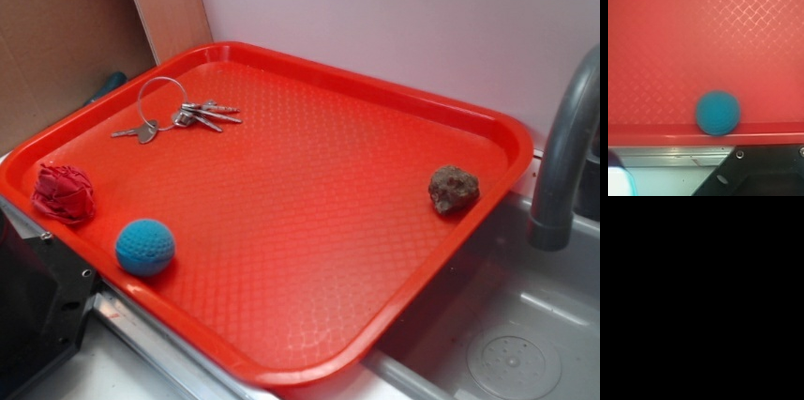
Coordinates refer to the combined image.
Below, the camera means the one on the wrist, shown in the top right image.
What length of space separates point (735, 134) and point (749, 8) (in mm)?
126

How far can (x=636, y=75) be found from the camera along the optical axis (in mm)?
312

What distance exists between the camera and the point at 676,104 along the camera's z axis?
0.307m

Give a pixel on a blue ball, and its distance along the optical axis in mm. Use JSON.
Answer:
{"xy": [718, 113], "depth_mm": 274}

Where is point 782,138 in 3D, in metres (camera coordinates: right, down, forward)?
(0.071, 0.038, 0.280)

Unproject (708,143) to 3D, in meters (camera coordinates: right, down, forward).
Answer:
(0.002, 0.043, 0.292)

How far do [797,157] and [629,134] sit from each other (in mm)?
159

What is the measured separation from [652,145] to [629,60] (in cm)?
8.8

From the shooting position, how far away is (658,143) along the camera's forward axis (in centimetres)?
29.7

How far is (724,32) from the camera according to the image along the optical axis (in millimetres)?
300

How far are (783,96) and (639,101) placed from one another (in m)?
0.144

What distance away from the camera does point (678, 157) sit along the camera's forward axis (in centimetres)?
31.8

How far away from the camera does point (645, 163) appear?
0.321 metres

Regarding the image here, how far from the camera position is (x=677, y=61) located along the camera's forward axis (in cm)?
30.6

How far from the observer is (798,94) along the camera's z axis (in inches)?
11.54
